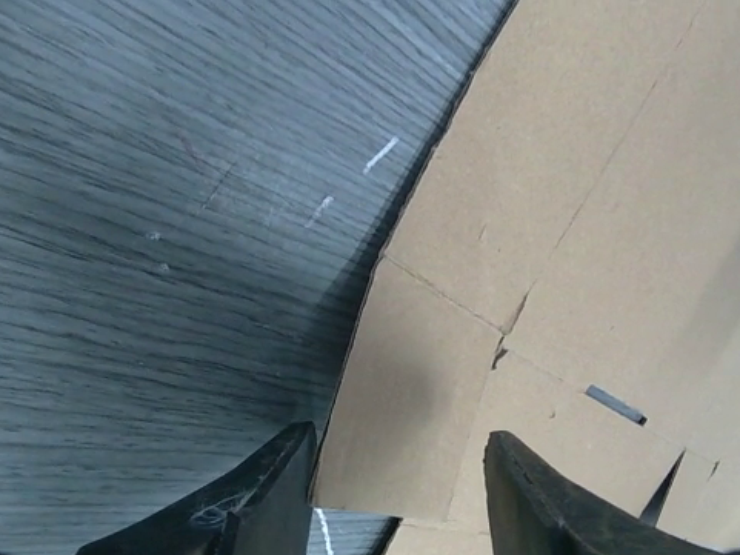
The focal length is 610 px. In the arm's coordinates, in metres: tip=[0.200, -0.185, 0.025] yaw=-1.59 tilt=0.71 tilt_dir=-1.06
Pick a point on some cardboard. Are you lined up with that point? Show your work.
Cardboard: pixel (646, 217)
Spot straight below the gripper: (360, 405)
Offset right in the picture ≈ 0.112 m
Offset up in the picture ≈ 0.031 m
Picture right, in the arm's axes = (cos(yaw), sin(yaw)) = (cos(-1.59), sin(-1.59)) = (-0.019, -1.000)
Picture up, in the arm's axes = (-sin(yaw), cos(yaw)) = (1.000, -0.019)
Move = offset right × picture right + offset up × picture up = 0.112 × (-0.019, -1.000) + 0.031 × (1.000, -0.019) = (0.029, -0.113) m
New position = tip + move = (0.200, -0.185) + (0.029, -0.113) = (0.229, -0.298) m
Length of the move = √(0.029² + (-0.113)²) = 0.117 m
Lined up (within 0.02 m)? 0.117 ≥ 0.02, so no
